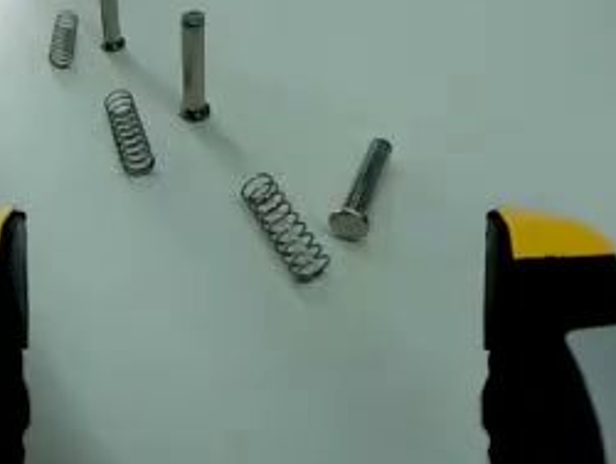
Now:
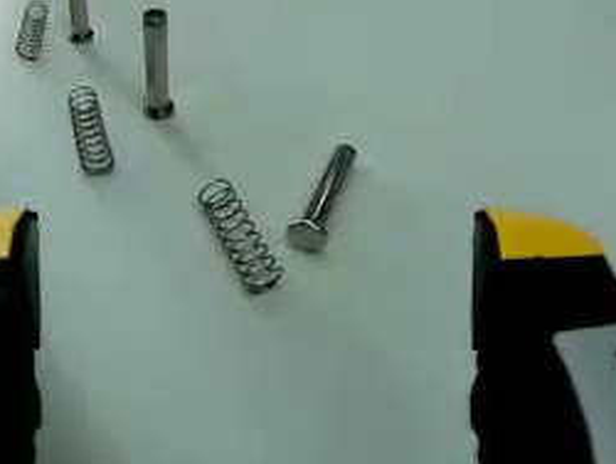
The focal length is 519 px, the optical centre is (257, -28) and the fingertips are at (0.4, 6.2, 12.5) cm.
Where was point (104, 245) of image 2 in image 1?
[144, 241]
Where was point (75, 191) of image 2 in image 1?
[115, 190]
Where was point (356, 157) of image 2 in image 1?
[391, 151]
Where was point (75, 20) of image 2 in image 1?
[106, 29]
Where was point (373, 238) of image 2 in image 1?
[405, 230]
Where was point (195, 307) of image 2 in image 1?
[235, 298]
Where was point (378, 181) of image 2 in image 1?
[409, 174]
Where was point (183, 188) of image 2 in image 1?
[225, 185]
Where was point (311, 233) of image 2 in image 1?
[353, 221]
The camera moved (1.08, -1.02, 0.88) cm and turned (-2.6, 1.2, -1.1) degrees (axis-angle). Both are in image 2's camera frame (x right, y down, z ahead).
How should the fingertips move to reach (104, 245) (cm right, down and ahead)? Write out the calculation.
In image 1: (144, 241)
Lens distortion: too large to triangulate
Estimated depth ≈ 18.0 cm
Right of the camera ≈ -6.1 cm
Down from the camera ≈ 10.9 cm
Offset = (right, down, depth) − fingertips = (-6.1, 10.9, 18.0) − (0.4, 6.2, 12.5) = (-6.5, 4.7, 5.5) cm
Between the fingers? no
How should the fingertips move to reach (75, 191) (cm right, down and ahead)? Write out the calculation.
In image 1: (115, 190)
Lens distortion: too large to triangulate
Estimated depth ≈ 20.4 cm
Right of the camera ≈ -8.0 cm
Down from the camera ≈ 9.6 cm
Offset = (right, down, depth) − fingertips = (-8.0, 9.6, 20.4) − (0.4, 6.2, 12.5) = (-8.4, 3.4, 7.9) cm
Between the fingers? no
